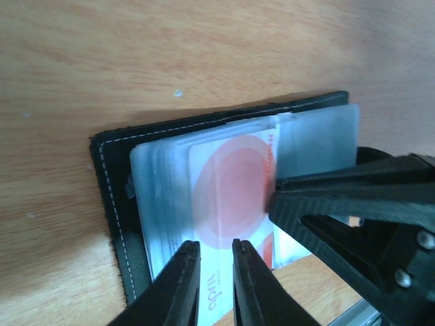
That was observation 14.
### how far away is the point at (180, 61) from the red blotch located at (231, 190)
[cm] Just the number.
5.7

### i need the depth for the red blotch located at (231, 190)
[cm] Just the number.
11.7

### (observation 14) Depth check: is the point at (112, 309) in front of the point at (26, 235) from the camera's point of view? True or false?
false

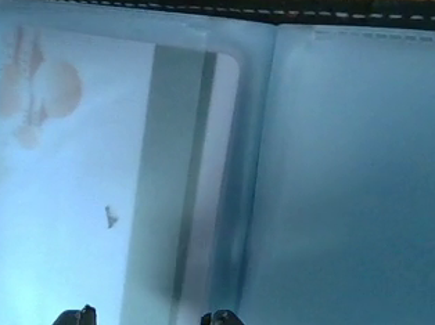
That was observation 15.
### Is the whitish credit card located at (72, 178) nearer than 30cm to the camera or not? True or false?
true

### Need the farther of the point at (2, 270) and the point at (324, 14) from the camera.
point at (2, 270)

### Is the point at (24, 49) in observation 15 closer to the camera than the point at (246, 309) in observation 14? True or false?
false

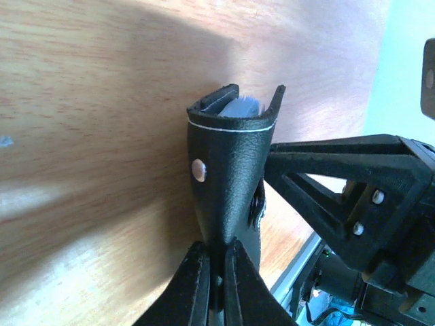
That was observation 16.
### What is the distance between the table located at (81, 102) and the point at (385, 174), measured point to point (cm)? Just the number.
13.2

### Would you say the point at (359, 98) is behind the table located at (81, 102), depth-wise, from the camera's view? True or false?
true

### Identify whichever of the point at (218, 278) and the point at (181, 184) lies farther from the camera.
point at (181, 184)

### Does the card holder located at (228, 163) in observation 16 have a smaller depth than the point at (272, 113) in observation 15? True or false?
true

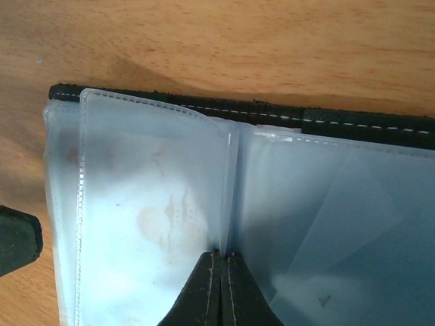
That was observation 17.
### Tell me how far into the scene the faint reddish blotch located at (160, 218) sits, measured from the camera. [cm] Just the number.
9.6

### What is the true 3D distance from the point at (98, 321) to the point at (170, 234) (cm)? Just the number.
5.7

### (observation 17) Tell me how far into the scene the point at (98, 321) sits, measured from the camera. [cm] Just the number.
11.8

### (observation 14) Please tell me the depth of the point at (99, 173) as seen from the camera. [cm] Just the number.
9.4

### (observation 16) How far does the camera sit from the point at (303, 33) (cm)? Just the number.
20.7

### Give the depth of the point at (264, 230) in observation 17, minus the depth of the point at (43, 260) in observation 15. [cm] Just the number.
-4.0

